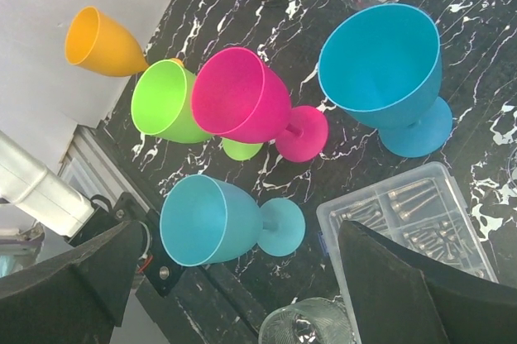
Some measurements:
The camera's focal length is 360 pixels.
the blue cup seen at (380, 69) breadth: 8.0 centimeters
